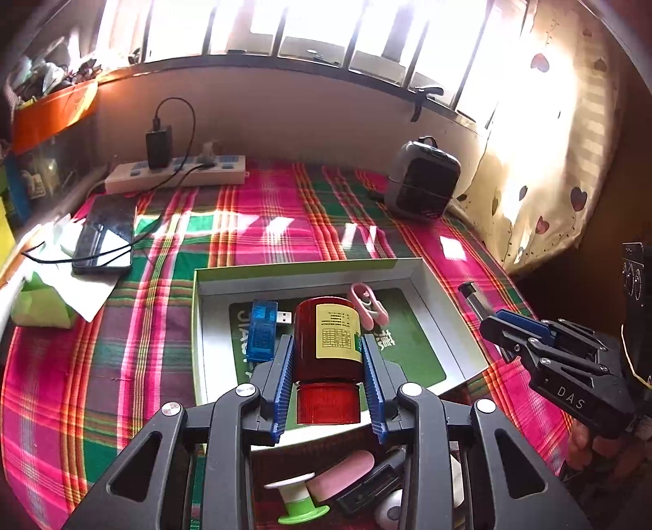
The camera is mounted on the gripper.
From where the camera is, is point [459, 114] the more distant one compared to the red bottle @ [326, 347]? Yes
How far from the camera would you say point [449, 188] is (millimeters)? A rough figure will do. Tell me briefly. I'd say 373mm.
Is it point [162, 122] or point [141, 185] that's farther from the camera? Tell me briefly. The more distant is point [162, 122].
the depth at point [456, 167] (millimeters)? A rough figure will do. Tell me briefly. Roughly 352mm from the viewpoint.
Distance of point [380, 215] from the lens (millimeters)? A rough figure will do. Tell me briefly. Point [380, 215] sits about 411mm away.
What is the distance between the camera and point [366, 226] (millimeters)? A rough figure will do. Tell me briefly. Somewhere near 367mm.
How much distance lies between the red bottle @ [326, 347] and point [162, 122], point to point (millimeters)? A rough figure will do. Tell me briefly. My estimate is 531mm.
